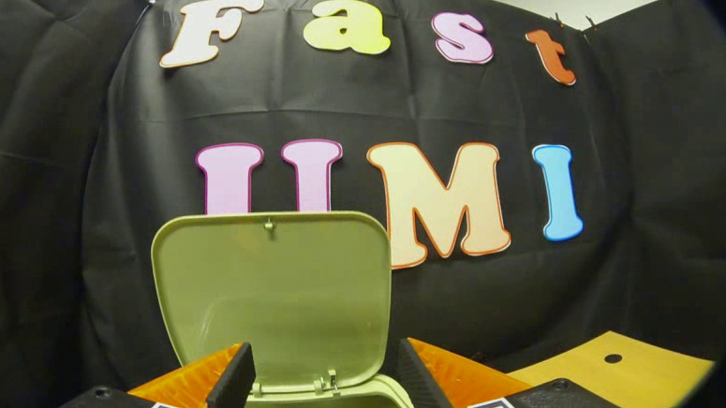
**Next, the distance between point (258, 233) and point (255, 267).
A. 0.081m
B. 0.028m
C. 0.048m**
B

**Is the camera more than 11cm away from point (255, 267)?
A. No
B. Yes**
B

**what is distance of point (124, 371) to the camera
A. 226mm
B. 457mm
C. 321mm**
B

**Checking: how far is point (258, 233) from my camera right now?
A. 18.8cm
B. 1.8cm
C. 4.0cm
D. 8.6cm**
A

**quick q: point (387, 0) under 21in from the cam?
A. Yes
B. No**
B

